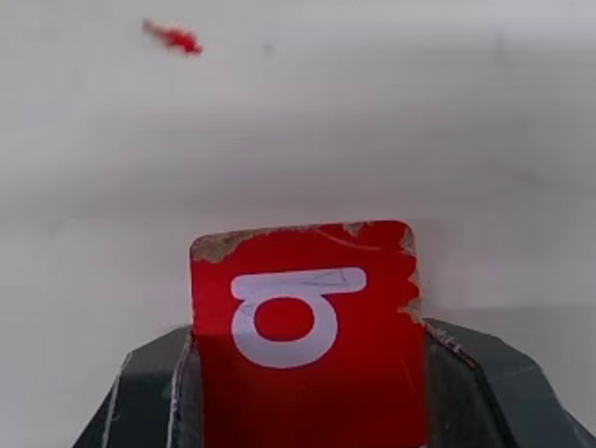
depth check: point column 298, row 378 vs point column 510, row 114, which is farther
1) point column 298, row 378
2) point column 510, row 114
2)
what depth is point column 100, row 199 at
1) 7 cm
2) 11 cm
2)
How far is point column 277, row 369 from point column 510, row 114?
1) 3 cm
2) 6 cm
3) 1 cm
2)
